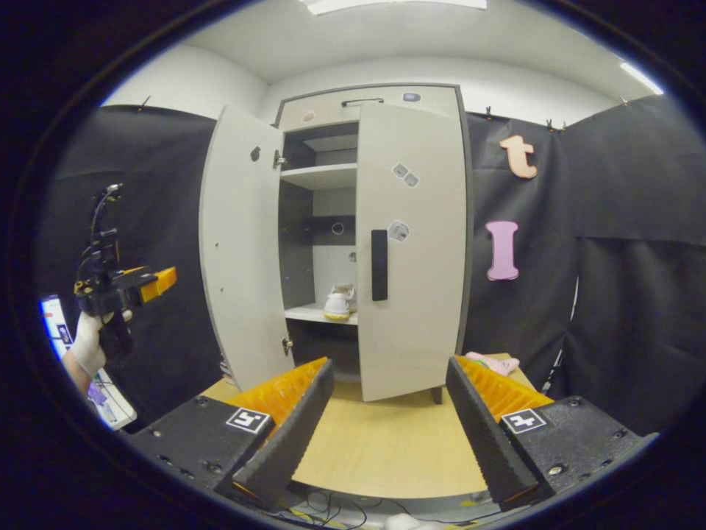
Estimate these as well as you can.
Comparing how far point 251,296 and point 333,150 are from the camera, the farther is point 333,150.
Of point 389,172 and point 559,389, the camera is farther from point 559,389.
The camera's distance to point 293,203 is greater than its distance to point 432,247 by 213 mm.
